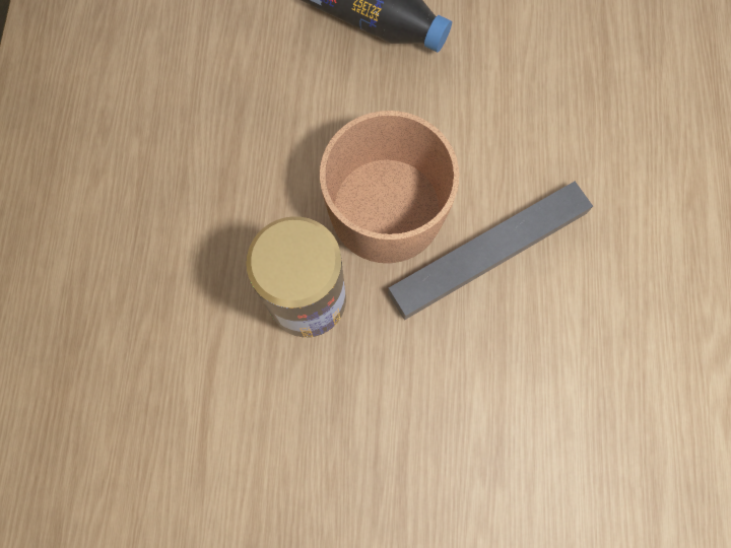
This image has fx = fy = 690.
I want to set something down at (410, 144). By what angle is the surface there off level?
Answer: 87°.
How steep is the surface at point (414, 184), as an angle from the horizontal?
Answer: 0°.
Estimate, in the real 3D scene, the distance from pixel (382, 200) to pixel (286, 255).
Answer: 162 mm.
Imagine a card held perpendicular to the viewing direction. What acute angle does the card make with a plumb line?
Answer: 74°.
